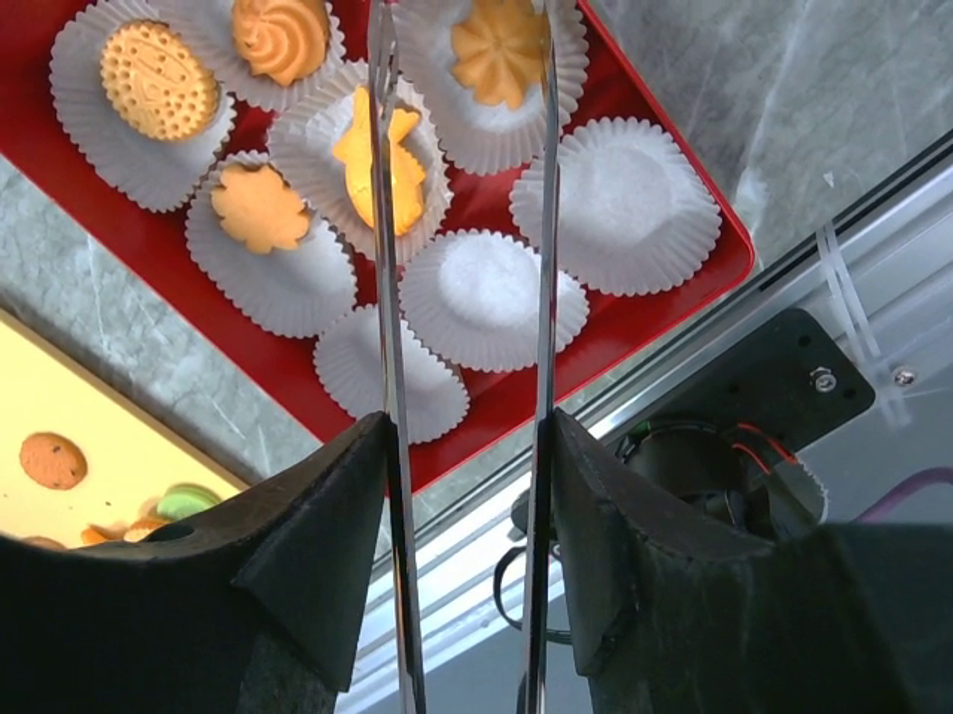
Would the red tray seen at (146, 241) have to move rightward in the picture to reach its centre?
yes
Which side of the orange-brown cookie seen at (51, 460) do I put my fingers on to slide it closer to the gripper, left or right, in the camera view?
left
Dragging both straight at the camera, does the orange cookie seen at (157, 82) reach it after the orange-brown cookie seen at (51, 460)?
no
If the gripper needs to retreat from the orange-brown cookie seen at (51, 460), does it go right or left from the camera's viewpoint?
right
Someone says the orange cookie seen at (157, 82) is nearer to the camera than the orange-brown cookie seen at (51, 460). Are they right?
yes
Seen from the wrist camera, if the orange cookie seen at (157, 82) were carried over to a box held by the gripper, which way would the orange cookie seen at (157, 82) move, right or left?
right
